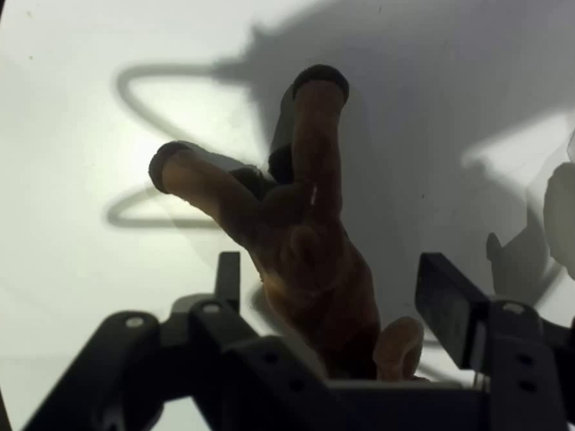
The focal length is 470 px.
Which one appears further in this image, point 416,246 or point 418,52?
point 416,246

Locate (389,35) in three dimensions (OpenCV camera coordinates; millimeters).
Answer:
(60, -108, 289)

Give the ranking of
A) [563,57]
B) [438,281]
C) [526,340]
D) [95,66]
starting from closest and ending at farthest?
[526,340] → [438,281] → [95,66] → [563,57]

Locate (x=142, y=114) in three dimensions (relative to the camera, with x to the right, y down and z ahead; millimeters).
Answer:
(-90, -63, 286)

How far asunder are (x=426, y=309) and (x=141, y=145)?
0.660 feet

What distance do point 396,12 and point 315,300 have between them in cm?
17.7

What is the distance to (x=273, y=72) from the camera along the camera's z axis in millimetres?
288

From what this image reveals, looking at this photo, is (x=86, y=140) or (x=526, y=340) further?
(x=86, y=140)

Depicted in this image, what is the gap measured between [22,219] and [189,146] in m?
0.119

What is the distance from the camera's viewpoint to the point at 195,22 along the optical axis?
27.9cm

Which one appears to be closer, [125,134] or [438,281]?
[438,281]

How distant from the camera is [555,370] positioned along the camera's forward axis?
0.319ft

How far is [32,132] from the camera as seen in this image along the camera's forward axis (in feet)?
0.929

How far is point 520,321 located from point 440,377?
229 mm

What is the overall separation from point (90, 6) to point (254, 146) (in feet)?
0.421

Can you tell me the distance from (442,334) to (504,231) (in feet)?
0.632

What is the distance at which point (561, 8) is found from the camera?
0.295 m

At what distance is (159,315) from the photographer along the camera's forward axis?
31.0 cm

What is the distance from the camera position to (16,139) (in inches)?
11.15

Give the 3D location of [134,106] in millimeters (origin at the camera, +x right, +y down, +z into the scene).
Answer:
(-94, -67, 285)

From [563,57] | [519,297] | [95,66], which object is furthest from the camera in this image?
[519,297]

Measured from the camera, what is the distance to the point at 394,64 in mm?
293

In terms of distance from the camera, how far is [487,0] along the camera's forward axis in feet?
0.954
